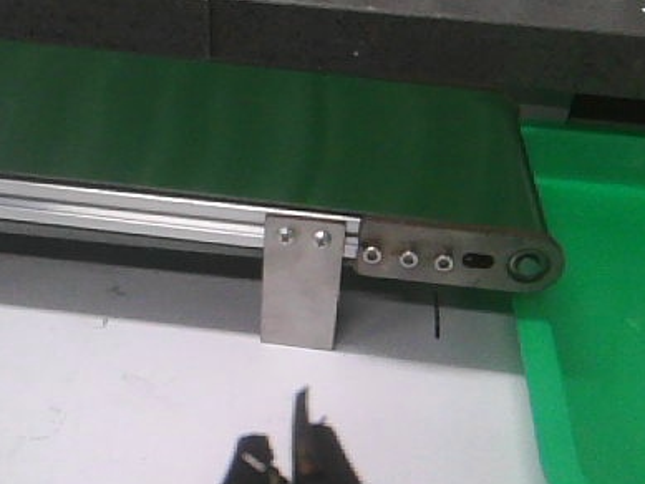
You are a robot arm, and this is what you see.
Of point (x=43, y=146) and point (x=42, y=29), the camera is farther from point (x=42, y=29).
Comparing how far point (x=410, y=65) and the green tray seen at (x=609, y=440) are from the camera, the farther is point (x=410, y=65).
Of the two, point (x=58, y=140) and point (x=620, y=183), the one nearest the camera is point (x=58, y=140).
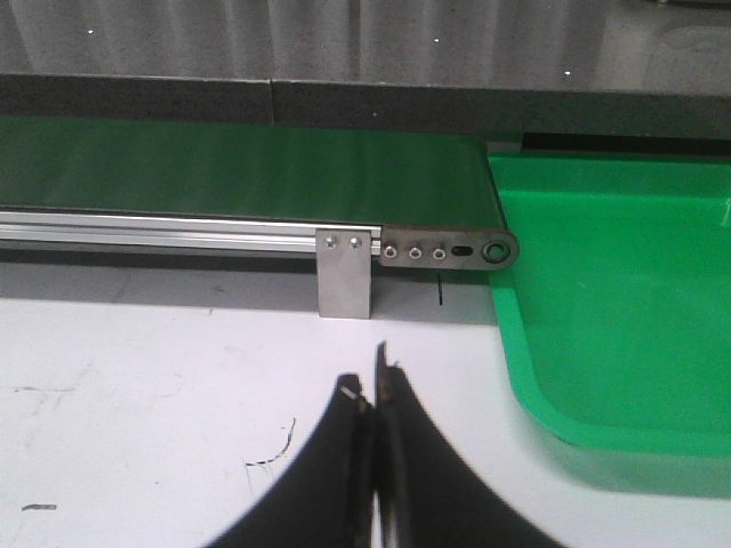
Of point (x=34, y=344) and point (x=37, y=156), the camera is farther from point (x=37, y=156).
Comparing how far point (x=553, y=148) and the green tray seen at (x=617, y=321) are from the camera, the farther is point (x=553, y=148).
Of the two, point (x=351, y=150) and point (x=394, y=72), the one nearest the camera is point (x=351, y=150).
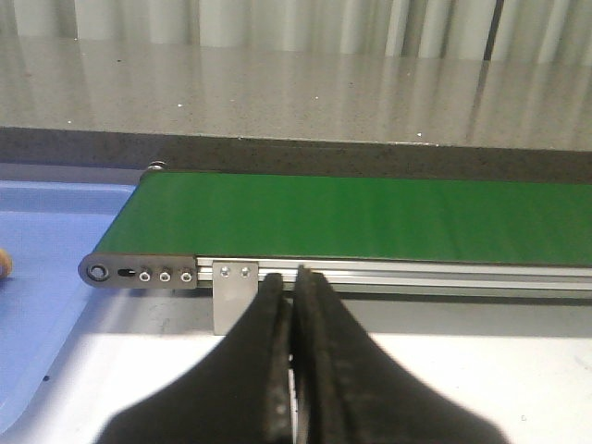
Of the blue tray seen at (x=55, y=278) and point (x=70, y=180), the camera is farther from point (x=70, y=180).
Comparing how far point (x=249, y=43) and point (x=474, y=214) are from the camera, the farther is point (x=249, y=43).
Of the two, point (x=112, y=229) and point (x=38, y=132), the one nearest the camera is point (x=112, y=229).
